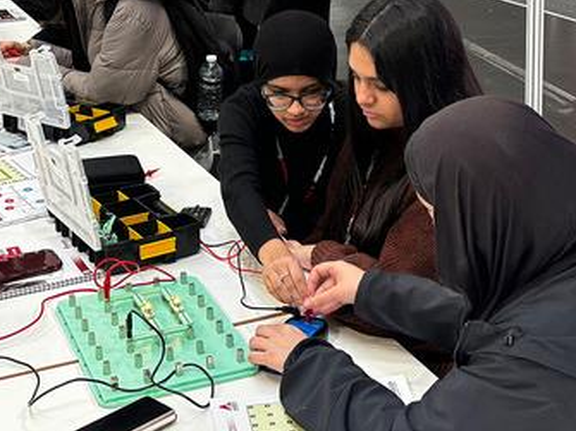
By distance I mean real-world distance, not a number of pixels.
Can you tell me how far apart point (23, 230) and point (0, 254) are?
18 cm

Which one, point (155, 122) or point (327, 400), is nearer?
point (327, 400)

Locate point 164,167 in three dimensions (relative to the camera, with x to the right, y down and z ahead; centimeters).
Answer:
(-30, -12, 266)

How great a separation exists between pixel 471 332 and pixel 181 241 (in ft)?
2.99

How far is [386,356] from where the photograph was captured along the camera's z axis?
1773 millimetres

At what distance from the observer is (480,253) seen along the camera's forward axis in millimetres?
1355

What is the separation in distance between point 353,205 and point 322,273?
15.7 inches

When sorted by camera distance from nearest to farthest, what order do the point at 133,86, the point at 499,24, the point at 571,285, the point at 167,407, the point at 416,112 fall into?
the point at 571,285 < the point at 167,407 < the point at 416,112 < the point at 133,86 < the point at 499,24

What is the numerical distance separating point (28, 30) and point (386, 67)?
2479mm

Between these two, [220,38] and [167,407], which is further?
[220,38]

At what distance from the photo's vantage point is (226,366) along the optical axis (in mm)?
1717

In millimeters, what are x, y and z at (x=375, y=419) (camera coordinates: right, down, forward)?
(114, 266, 1430)

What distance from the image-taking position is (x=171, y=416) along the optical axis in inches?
61.9

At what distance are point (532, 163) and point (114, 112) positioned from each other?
179 cm

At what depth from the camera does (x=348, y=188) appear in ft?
7.38

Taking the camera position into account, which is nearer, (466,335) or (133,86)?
(466,335)

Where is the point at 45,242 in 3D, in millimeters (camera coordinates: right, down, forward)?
(-483, 55, 2204)

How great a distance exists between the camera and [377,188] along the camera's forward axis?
2.14 metres

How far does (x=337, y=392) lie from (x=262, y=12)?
345 cm

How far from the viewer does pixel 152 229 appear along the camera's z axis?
2.12m

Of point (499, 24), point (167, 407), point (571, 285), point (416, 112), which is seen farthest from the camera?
point (499, 24)

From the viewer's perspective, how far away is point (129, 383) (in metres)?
1.67

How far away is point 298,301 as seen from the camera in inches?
76.0
